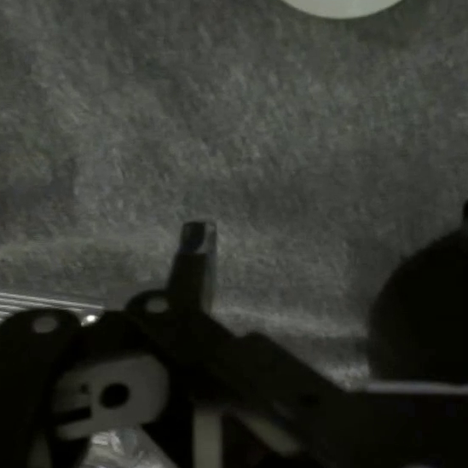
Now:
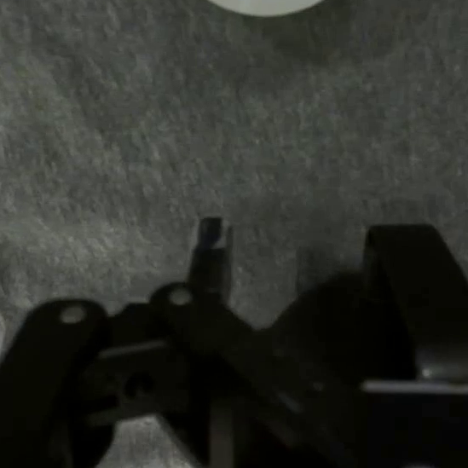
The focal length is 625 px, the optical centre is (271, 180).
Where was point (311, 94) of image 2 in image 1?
[397, 77]
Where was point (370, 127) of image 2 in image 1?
[455, 99]
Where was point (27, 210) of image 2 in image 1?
[146, 220]
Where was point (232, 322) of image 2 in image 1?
on the gripper
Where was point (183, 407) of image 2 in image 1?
on the gripper
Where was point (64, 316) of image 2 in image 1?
on the gripper
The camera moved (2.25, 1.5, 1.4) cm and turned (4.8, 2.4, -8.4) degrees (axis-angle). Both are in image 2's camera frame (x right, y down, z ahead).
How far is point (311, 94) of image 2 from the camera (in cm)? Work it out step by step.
Match in image 1: (397, 77)
Lens distortion: small
With the camera's turn undone = (397, 77) rotated by (-4.8, -2.4, 8.4) degrees = (379, 148)
Shift in x = 379 − 311 = 68 px
Pixels from centre = 379 − 271 = 108 px
Depth = (focal length × move right − pixels from centre × move ahead) / shift = (625 × 2.25 − 108 × 1.4) / 68 = (1406.25 − 151.2) / 68 = 1255.05 / 68 = 18.5 cm
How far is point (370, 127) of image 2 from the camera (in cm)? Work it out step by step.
Match in image 1: (455, 99)
Lens distortion: small
With the camera's turn undone = (455, 99) rotated by (-4.8, -2.4, 8.4) degrees = (432, 178)
Shift in x = 432 − 370 = 62 px
Pixels from centre = 432 − 271 = 161 px
Depth = (focal length × move right − pixels from centre × move ahead) / shift = (625 × 2.25 − 161 × 1.4) / 62 = (1406.25 − 225.4) / 62 = 1180.85 / 62 = 19.0 cm
